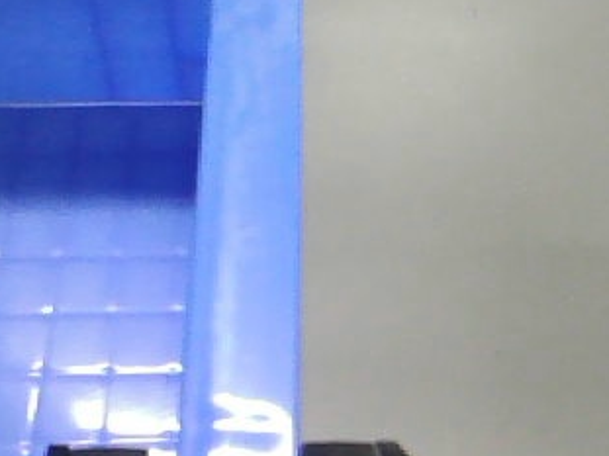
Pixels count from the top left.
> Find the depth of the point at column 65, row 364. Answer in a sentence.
From where the picture was taken, the point at column 65, row 364 is about 30.1 centimeters away.
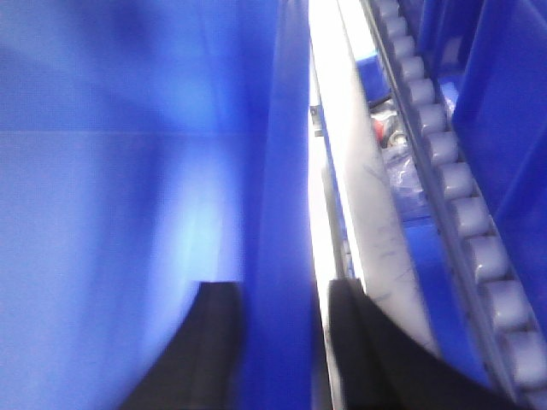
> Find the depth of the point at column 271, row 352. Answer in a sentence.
From where the picture was taken, the point at column 271, row 352 is about 11.3 centimeters away.
